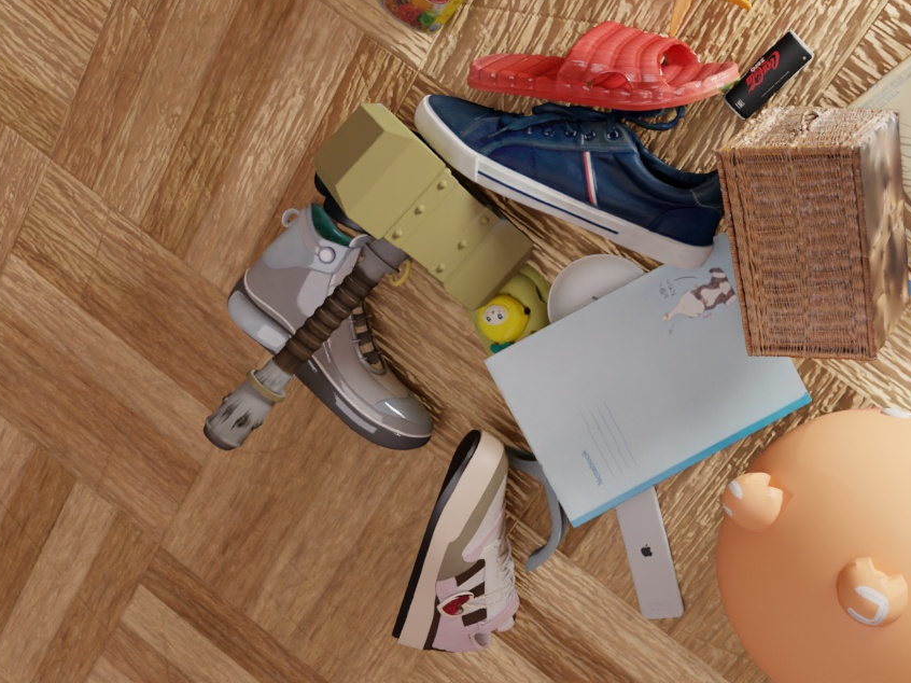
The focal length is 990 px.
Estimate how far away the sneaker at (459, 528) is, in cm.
98.9
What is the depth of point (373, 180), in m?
0.90
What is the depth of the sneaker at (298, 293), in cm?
100.4
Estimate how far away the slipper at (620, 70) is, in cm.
86.4
